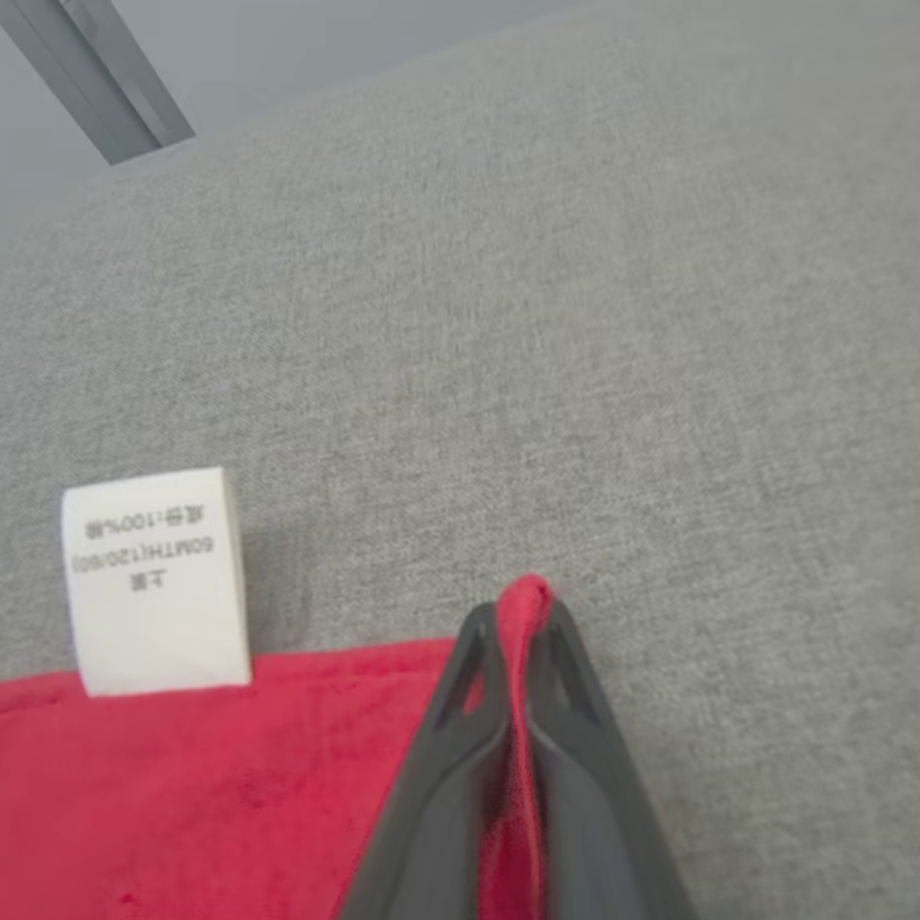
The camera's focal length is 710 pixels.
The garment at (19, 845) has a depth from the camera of 9.7 centimeters.
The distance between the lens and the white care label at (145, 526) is 10.3 centimeters.
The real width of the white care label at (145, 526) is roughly 2.7 centimeters.
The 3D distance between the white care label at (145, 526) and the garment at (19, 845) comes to 4.8 centimeters.
